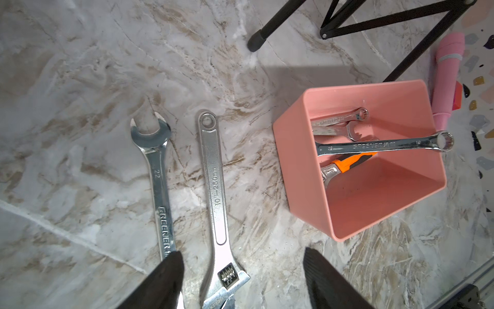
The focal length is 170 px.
So is the slim wrench at x=345, y=131 left of the fingers, or right of them?
right
how far is the hand from the chrome wrench at x=151, y=143 at the finger tips
Give it in cm. Digits only.
16.3
Along the approach direction, how far is the salmon-pink storage box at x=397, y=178 past the fingertips (cm)? Digits only.
18.6
What distance along the pointing axis separates the jaws from the slim wrench at x=345, y=131 (cm)? Digits only.
22.8
The salmon-pink storage box right of the gripper?
yes
